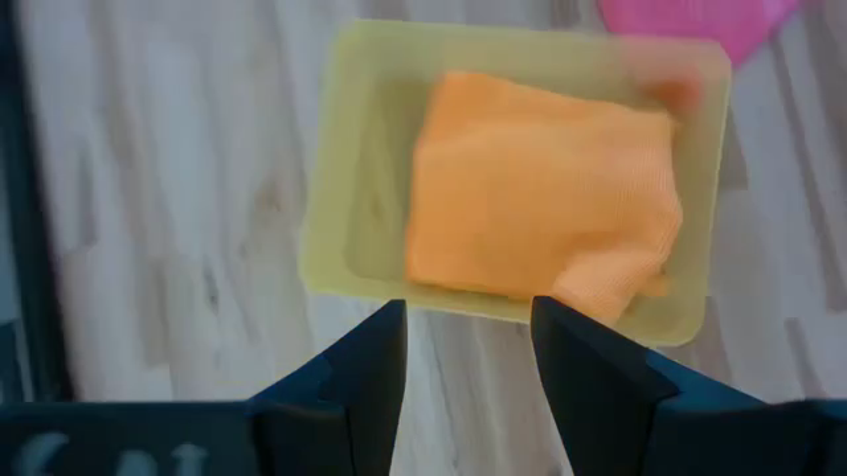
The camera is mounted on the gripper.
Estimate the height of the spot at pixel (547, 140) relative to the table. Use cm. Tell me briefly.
Its height is 3.5cm.
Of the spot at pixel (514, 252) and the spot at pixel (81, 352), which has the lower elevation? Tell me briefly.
The spot at pixel (81, 352) is lower.
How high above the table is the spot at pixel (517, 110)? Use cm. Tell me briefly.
Its height is 2.2cm.
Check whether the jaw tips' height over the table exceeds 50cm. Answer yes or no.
No.
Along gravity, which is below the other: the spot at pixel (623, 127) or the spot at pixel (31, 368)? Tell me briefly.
The spot at pixel (31, 368) is lower.
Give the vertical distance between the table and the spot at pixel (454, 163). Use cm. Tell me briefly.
Its height is 2.2cm.
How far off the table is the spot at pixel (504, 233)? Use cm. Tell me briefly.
Its height is 2.8cm.
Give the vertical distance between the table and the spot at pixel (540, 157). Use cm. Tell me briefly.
Its height is 3.7cm.
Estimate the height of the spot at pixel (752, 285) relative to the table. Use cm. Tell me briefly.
It's 0.0cm up.
